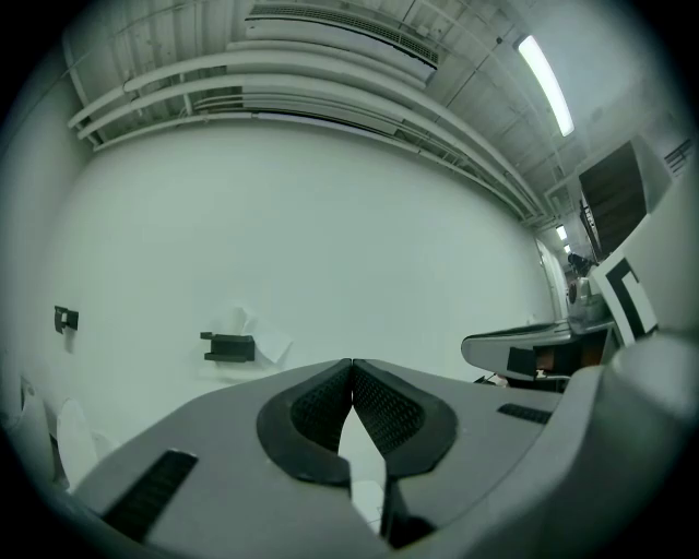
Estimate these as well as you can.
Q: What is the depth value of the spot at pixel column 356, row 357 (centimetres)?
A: 64.2 cm
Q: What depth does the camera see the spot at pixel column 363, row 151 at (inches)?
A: 42.0 in
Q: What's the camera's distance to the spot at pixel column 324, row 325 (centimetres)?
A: 64.3 cm
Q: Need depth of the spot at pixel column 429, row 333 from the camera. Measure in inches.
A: 31.0 in
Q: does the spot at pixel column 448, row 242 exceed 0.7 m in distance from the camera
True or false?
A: true
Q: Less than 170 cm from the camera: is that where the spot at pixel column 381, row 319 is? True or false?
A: true
